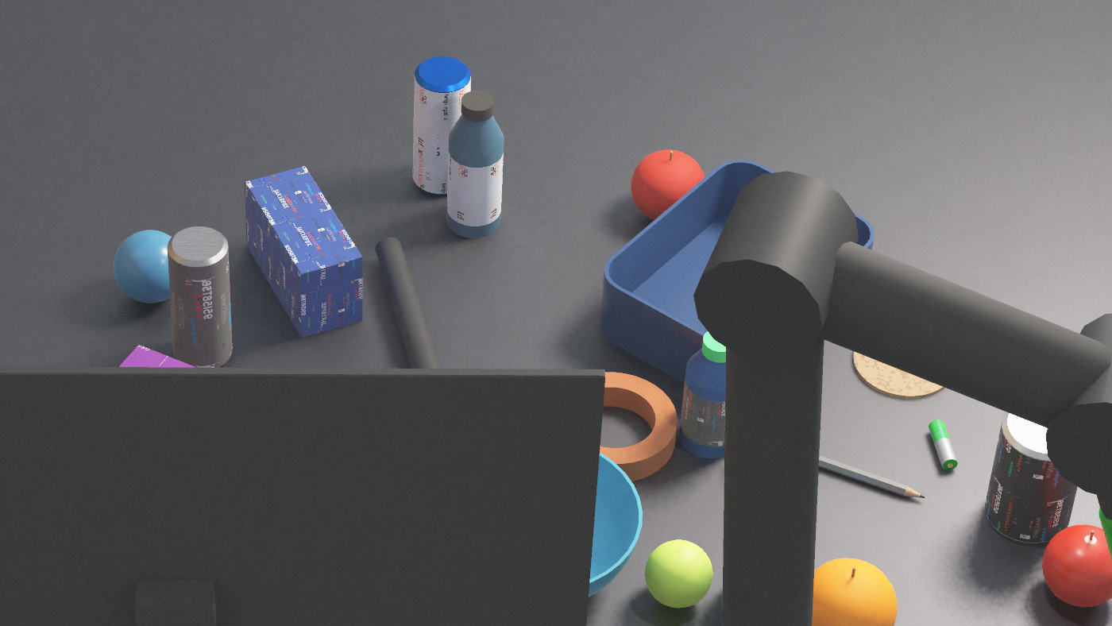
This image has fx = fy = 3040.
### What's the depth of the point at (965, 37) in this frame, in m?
3.14

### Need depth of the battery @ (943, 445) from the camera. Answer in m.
2.68

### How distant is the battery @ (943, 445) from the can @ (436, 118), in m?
0.57

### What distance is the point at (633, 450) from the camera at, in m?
2.65

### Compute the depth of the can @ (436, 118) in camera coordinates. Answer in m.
2.85

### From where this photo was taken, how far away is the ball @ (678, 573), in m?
2.51

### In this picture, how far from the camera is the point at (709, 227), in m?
2.90

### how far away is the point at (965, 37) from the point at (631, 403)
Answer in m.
0.67

